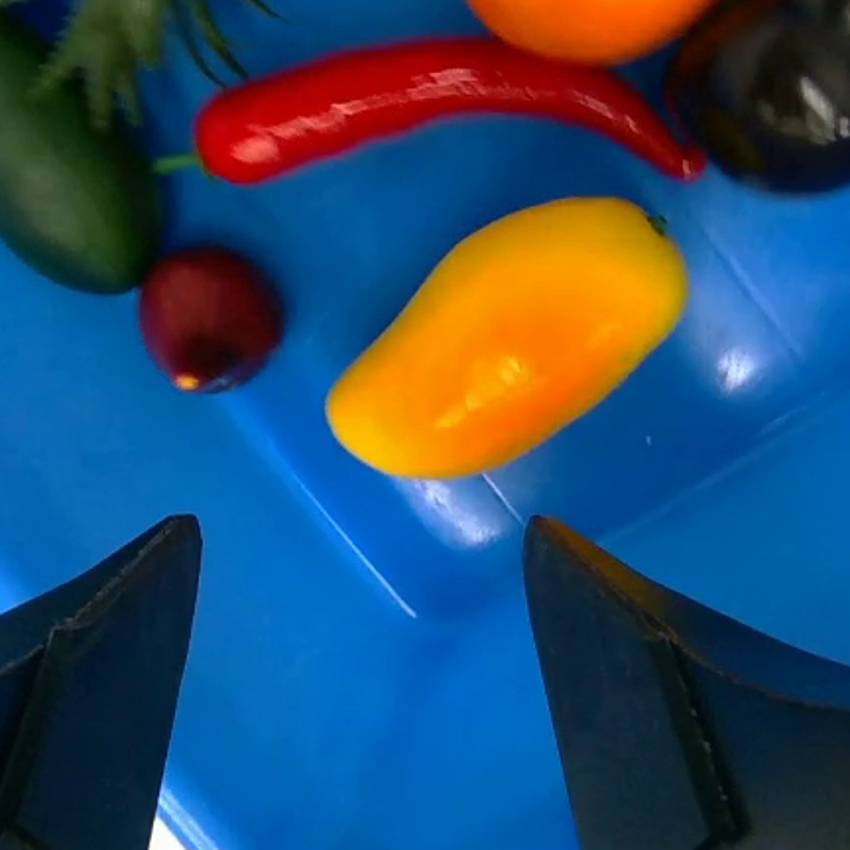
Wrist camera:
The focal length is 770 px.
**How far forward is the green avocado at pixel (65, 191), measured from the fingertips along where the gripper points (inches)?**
5.4 inches

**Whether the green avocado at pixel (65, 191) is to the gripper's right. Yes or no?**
no

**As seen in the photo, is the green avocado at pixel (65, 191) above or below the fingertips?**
above

